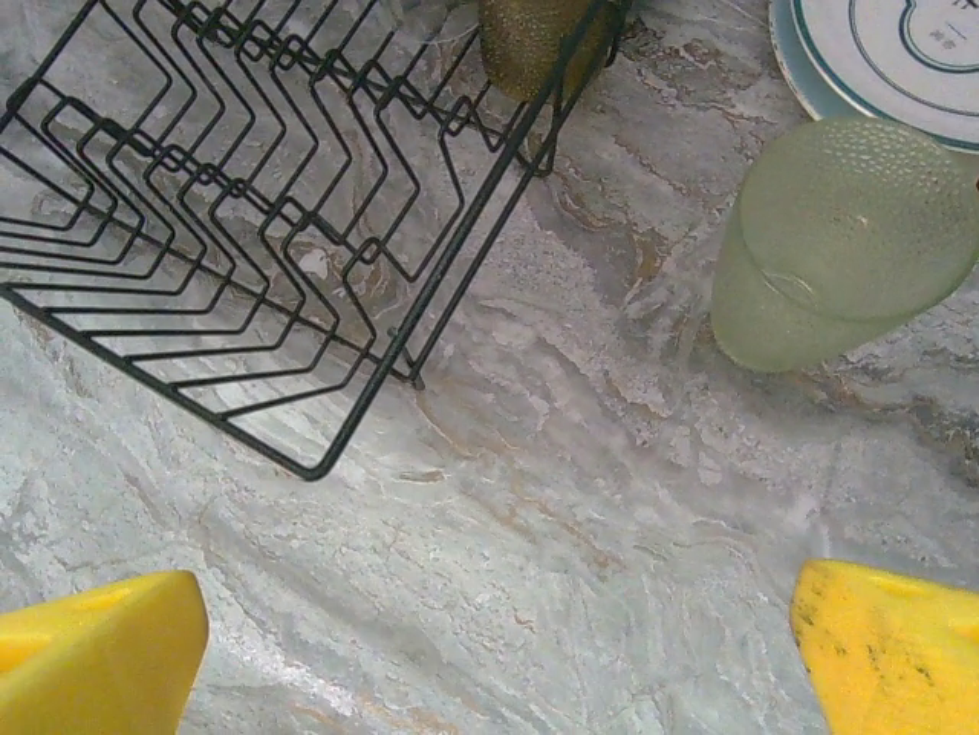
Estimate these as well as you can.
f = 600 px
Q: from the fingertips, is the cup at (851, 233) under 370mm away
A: Yes.
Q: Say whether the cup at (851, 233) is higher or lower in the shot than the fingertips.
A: Higher.
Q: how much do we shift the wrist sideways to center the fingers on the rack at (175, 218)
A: 210mm left.
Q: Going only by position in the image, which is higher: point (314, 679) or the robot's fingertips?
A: The robot's fingertips.
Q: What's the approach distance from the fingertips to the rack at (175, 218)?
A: 330mm.
